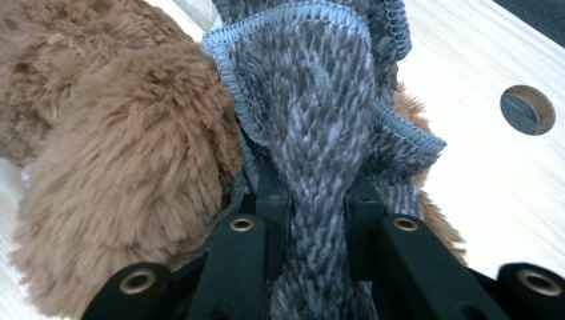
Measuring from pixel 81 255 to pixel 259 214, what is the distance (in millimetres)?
52

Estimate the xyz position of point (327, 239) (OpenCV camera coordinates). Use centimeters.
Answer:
(1.2, 2.1, 7.5)

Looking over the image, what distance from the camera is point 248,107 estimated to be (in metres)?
0.093

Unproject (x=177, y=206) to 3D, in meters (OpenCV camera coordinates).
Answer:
(-0.032, 0.014, 0.090)

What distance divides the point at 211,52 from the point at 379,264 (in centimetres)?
7.6

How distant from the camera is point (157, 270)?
6.1 centimetres

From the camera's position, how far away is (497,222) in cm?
23.1

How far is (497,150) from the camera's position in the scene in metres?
0.249

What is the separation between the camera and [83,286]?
0.080m

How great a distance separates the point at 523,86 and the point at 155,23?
1.033 ft

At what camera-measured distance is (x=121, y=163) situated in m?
0.085

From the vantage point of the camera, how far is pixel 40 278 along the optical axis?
8.4cm

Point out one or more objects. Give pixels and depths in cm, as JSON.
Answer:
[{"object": "grey cloth", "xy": [313, 120], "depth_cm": 7.6}]

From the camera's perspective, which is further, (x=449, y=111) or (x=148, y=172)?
(x=449, y=111)

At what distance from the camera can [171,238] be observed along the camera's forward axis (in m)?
0.088

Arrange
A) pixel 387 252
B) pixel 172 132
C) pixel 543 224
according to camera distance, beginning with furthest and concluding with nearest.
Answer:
pixel 543 224
pixel 172 132
pixel 387 252

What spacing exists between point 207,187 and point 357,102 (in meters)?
0.055

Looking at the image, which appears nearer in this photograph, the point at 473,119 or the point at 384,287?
the point at 384,287
